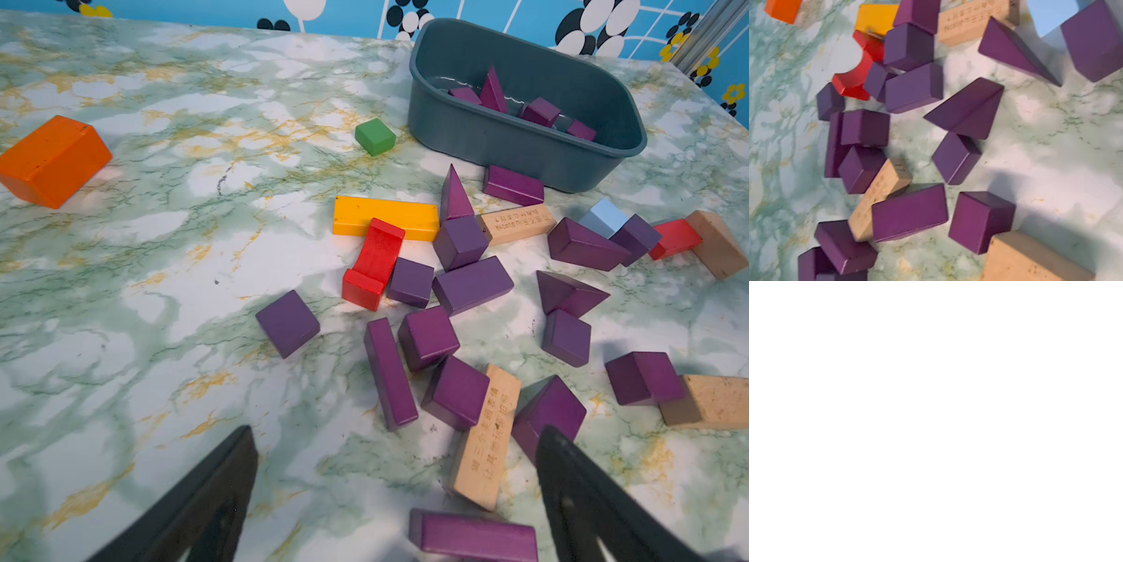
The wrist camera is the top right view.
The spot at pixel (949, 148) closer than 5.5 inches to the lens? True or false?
false
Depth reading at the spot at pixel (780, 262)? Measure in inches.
17.4
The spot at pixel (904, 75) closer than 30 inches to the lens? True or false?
true
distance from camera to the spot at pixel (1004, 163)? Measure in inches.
9.1
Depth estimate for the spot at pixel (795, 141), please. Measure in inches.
18.0
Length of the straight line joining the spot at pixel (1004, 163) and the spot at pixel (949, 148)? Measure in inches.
1.8
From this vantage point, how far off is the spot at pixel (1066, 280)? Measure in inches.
6.4
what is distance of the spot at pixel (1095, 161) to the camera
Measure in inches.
7.2
